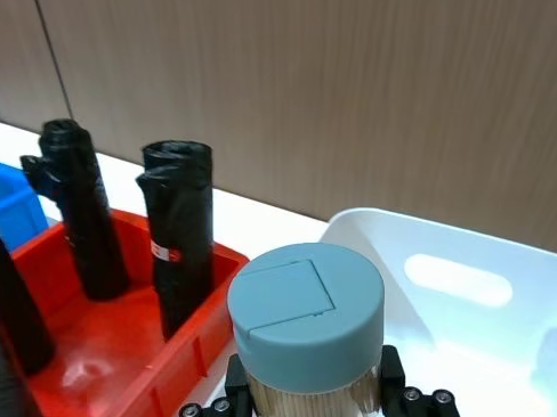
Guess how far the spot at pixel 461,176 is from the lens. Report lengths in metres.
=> 0.415 metres.
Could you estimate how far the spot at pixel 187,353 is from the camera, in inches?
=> 12.4 inches, roughly.
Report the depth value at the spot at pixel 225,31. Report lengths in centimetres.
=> 45.9 centimetres from the camera.
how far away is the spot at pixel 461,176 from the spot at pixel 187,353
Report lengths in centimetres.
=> Somewhere around 28.9 centimetres.
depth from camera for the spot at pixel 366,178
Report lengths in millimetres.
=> Close to 468 millimetres.
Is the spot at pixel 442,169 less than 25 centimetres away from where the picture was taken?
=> No.
